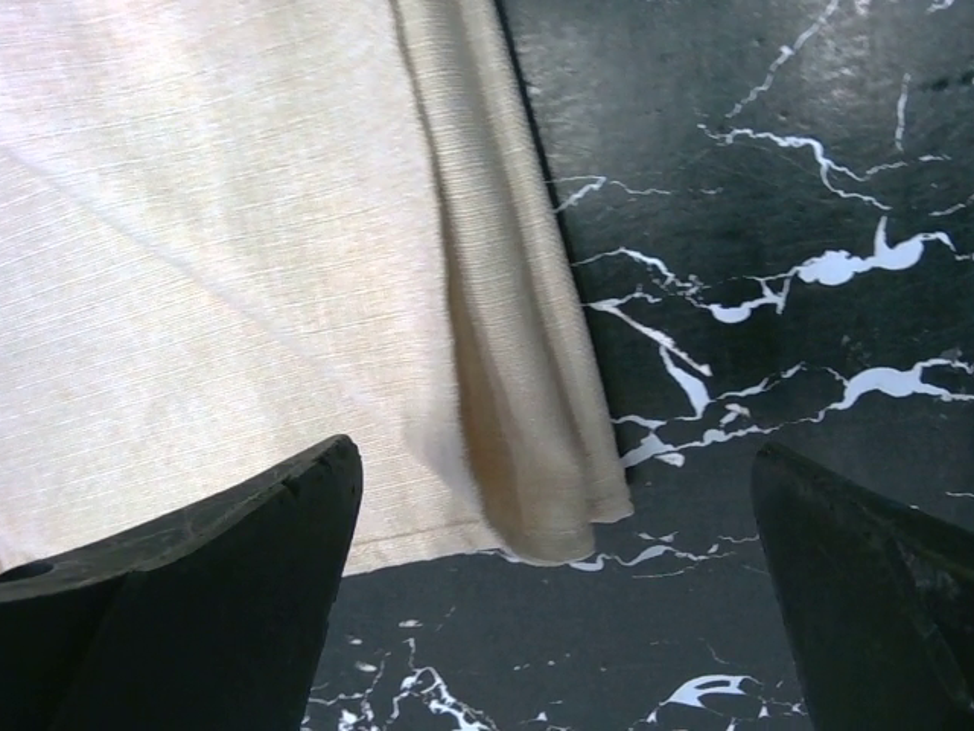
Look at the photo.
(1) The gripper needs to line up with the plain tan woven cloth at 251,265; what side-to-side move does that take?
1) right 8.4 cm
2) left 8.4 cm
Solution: 2
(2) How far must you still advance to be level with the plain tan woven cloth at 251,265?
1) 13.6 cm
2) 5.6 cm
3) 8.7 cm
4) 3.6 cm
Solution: 2
